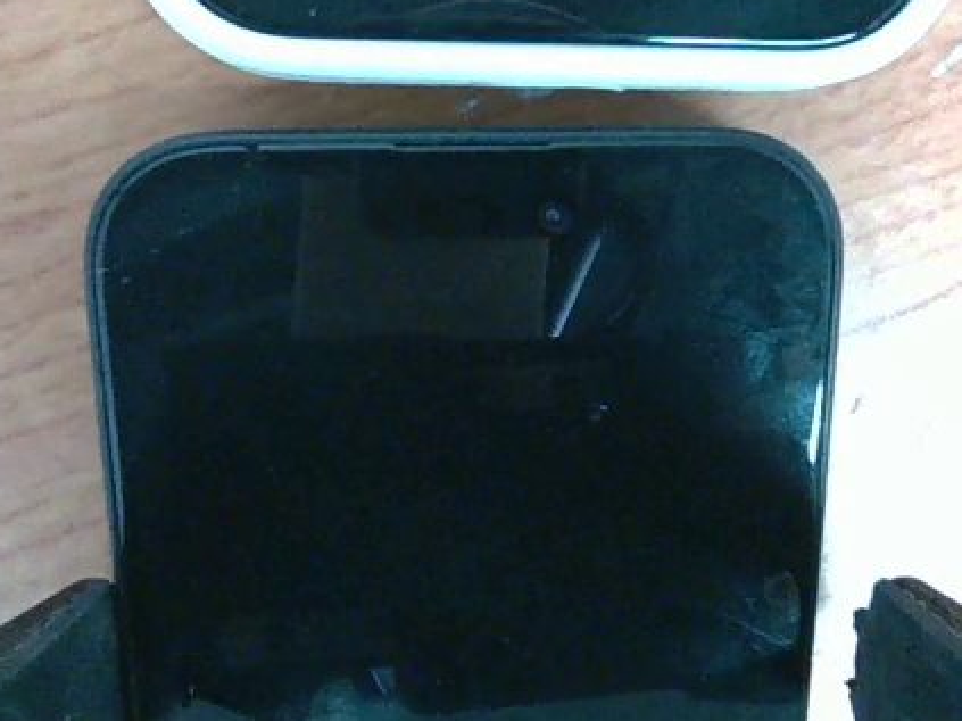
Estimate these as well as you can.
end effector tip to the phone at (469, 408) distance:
28 millimetres
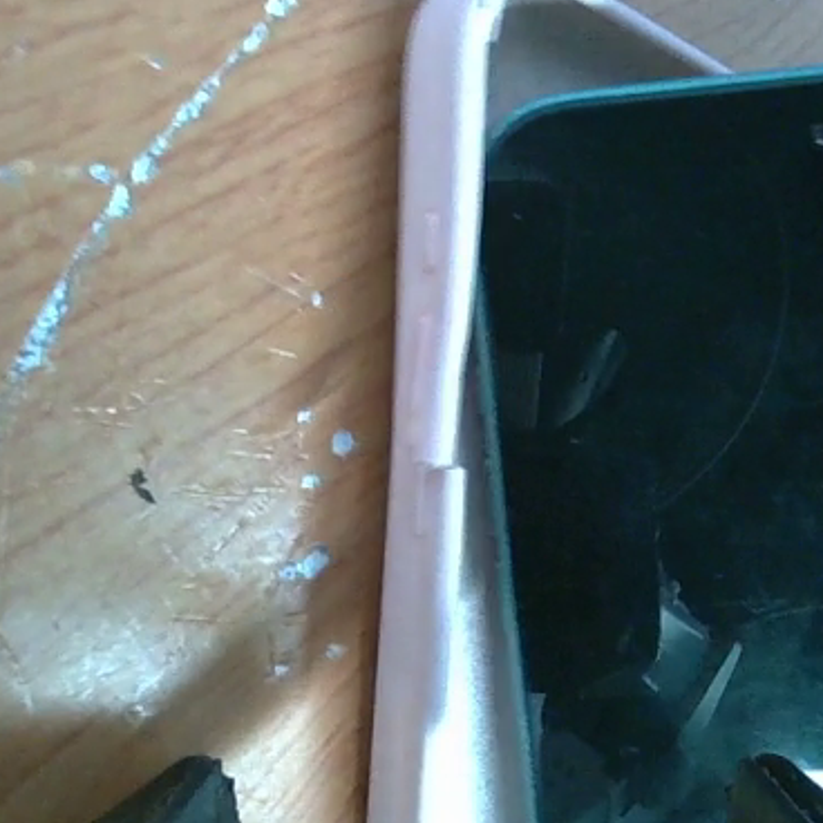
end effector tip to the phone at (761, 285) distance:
70 millimetres
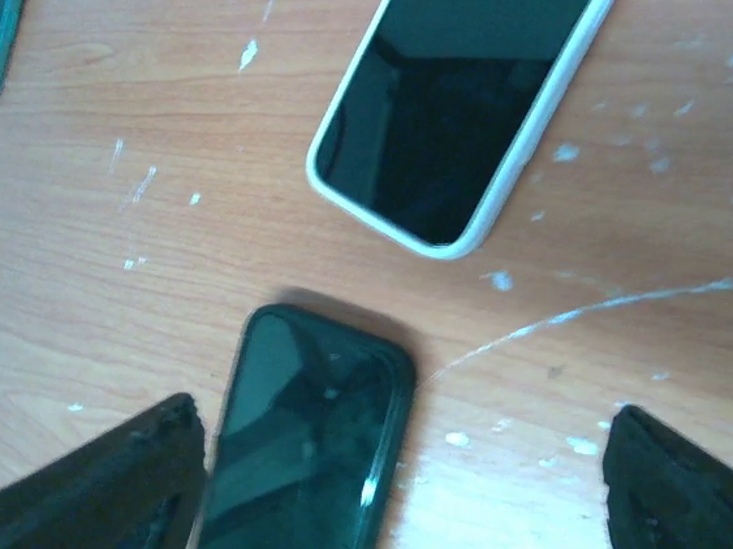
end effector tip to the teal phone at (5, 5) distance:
379 millimetres
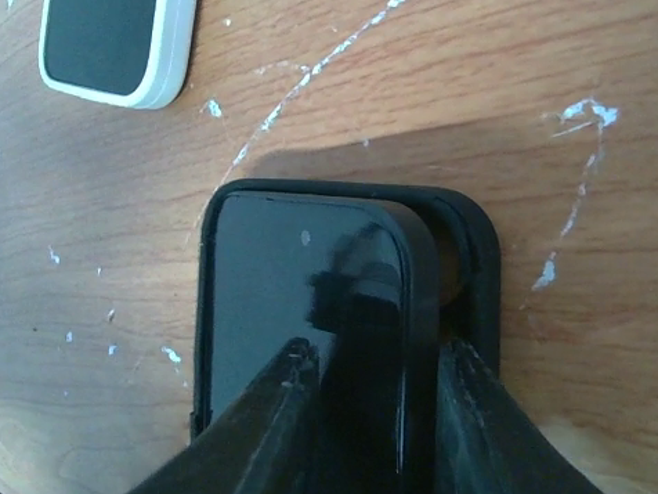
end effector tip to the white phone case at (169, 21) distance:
110 millimetres
